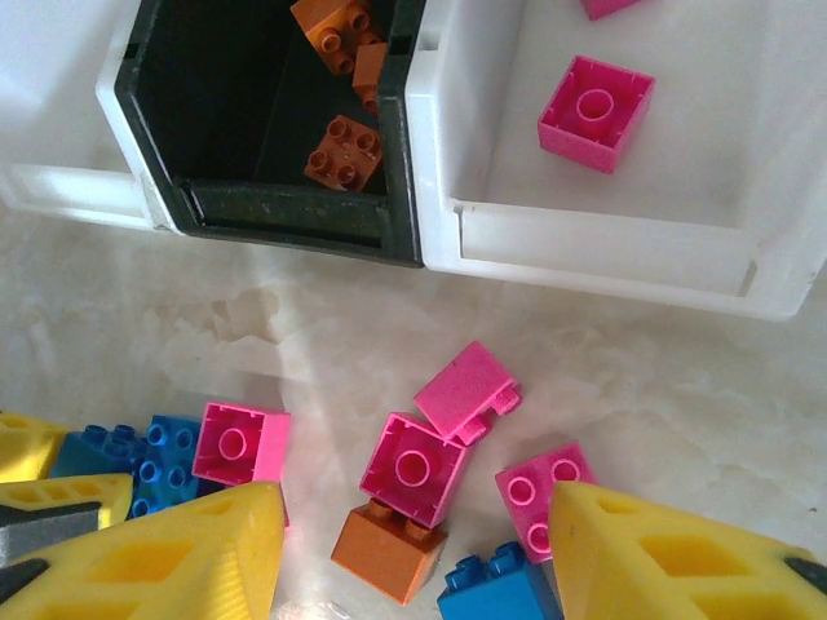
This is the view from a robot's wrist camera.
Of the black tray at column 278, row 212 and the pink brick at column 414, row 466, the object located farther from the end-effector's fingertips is the black tray.
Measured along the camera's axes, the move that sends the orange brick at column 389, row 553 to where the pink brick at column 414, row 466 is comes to 0.3 in right, 1.0 in up and 0.5 in forward.
